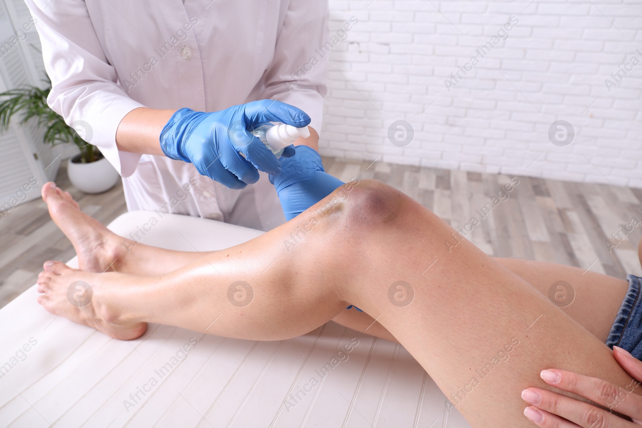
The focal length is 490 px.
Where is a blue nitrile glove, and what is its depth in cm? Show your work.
Pixel: (229, 140)
Opposite edges: (161, 147), (309, 122)
Apparent size = √((309 − 161)² + (147 − 122)²) = 150 px
Real size ≈ 17.8 cm
Distance = focal length × real size / apparent size = 490 × 17.8 / 150 = 58.1 cm
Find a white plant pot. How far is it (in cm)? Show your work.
Pixel: (92, 176)
Opposite edges: (67, 173), (118, 178)
Apparent size = √((118 − 67)² + (178 − 173)²) = 51 px
Real size ≈ 17.6 cm
Distance = focal length × real size / apparent size = 490 × 17.6 / 51 = 169.1 cm
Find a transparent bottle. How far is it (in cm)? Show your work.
Pixel: (279, 135)
Opposite edges: (253, 134), (309, 134)
Apparent size = 309 − 253 = 56 px
Real size ≈ 6.5 cm
Distance = focal length × real size / apparent size = 490 × 6.5 / 56 = 56.9 cm
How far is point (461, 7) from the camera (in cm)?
166.4
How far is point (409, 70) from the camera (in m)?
1.808
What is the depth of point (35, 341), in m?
0.702
